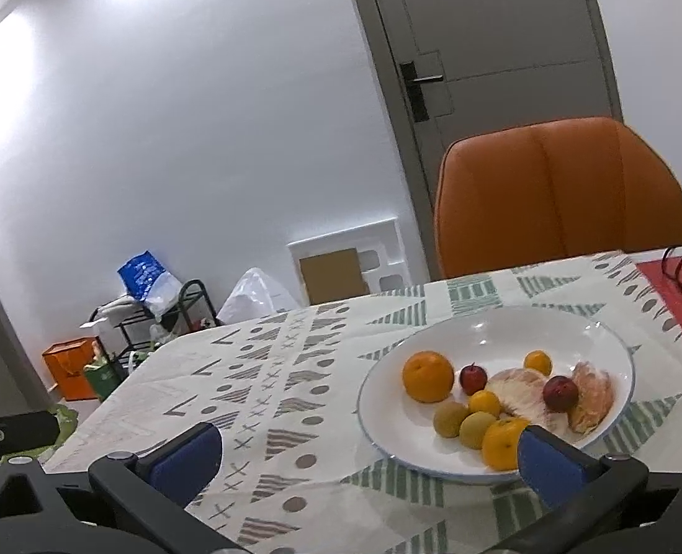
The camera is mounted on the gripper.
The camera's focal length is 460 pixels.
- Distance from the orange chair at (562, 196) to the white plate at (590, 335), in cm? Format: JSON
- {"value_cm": 51.8}
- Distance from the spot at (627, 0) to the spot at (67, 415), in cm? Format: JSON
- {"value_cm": 321.9}
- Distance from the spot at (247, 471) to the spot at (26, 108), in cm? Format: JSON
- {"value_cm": 248.6}
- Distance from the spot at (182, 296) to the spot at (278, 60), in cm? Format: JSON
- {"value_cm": 106.8}
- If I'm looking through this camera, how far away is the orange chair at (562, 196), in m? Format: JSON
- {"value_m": 0.768}
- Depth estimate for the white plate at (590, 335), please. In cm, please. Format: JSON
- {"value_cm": 33.2}
